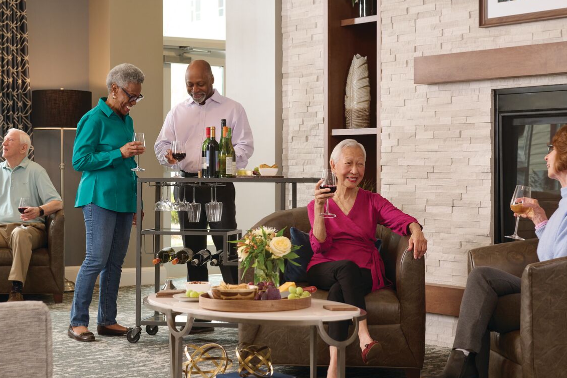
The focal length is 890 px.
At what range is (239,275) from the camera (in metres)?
4.18

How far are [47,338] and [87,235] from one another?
9.90 feet

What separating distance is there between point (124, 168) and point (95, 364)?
3.87ft

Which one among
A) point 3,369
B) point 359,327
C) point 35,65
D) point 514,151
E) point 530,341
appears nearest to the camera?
point 3,369

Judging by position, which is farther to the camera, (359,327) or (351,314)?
(359,327)

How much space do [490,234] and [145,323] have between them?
2.02 meters

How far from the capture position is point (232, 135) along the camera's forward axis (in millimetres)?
5451

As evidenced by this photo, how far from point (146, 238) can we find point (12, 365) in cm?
607

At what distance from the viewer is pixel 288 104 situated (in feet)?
20.2

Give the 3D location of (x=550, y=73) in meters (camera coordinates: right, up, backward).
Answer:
(1.36, 0.59, -4.58)

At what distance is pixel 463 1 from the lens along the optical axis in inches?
199

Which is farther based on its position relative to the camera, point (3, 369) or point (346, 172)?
point (346, 172)

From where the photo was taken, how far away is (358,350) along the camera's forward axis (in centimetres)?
406

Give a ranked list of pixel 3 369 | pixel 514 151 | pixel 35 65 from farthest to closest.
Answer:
pixel 35 65
pixel 514 151
pixel 3 369

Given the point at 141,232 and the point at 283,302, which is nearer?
the point at 283,302

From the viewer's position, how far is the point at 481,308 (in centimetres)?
333

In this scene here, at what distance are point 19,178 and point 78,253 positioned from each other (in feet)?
4.99

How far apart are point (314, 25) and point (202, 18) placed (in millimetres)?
2962

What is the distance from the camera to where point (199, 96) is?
536 centimetres

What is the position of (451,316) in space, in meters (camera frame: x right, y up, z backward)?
(0.96, -0.73, -5.16)

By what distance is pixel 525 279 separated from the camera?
313cm

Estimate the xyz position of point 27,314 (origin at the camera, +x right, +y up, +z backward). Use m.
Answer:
(-0.63, -0.31, -2.17)

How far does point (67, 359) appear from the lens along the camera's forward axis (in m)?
4.64
